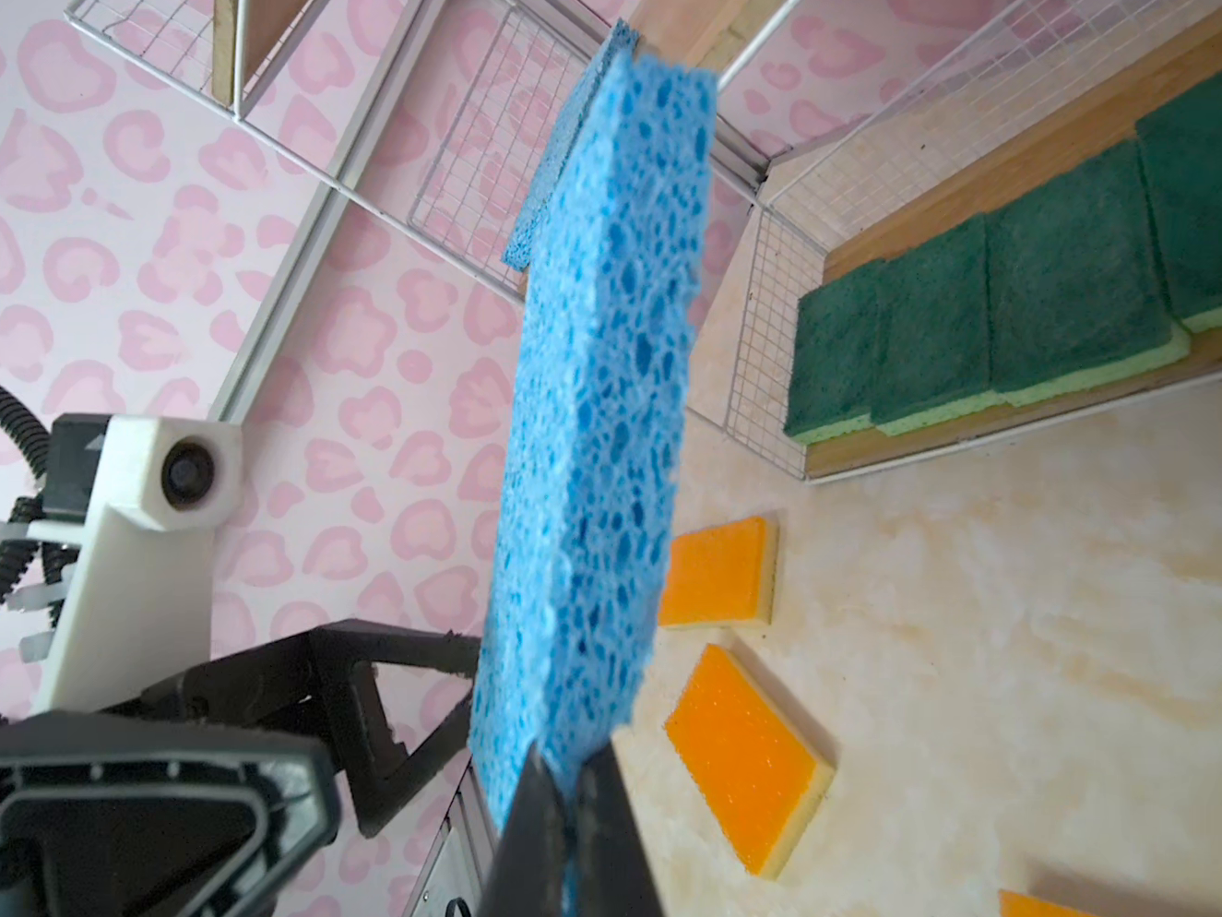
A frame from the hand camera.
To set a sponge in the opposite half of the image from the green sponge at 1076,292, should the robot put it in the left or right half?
left
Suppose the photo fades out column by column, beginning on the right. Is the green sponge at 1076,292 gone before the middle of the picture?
yes
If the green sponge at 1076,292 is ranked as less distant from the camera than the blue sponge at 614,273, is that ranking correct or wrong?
wrong
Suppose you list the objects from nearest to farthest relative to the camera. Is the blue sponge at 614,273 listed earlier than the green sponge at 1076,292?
yes
